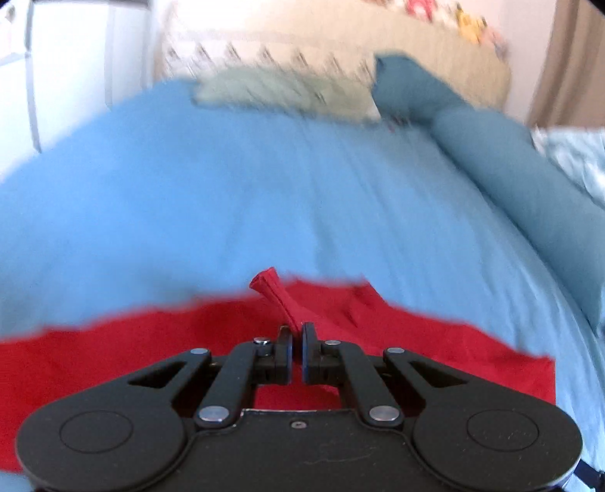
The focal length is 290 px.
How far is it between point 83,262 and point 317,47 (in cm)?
126.9

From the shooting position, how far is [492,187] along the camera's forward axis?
59.1 centimetres

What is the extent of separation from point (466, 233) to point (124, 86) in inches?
57.90

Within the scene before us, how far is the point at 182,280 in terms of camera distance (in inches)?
10.77

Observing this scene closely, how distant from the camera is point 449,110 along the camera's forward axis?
0.83 meters

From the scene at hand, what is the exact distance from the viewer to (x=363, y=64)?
1113 mm

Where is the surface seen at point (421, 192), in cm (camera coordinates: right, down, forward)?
(24.5, -11.2, 54.7)

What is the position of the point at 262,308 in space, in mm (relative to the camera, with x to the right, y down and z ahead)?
(-36, 55, 249)

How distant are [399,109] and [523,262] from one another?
0.90 metres

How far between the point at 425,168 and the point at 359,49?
0.82m

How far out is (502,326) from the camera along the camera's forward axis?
0.29 m

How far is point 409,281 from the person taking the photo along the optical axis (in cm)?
33.2

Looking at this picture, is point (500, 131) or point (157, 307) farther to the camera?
point (500, 131)

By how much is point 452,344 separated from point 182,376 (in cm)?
27.8

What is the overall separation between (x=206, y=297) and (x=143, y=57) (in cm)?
152.3

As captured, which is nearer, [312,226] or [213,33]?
[312,226]

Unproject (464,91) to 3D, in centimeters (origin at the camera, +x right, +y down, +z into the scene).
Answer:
(83.2, -81.9, 115.2)

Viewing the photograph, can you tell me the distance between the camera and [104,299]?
0.761ft

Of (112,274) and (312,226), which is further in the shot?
(312,226)

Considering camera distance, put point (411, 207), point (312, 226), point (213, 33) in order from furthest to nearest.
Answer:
point (213, 33)
point (411, 207)
point (312, 226)

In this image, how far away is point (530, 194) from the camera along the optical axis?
1.516ft

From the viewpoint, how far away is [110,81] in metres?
0.89

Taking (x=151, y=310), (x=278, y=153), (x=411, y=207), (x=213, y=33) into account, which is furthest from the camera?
(x=213, y=33)
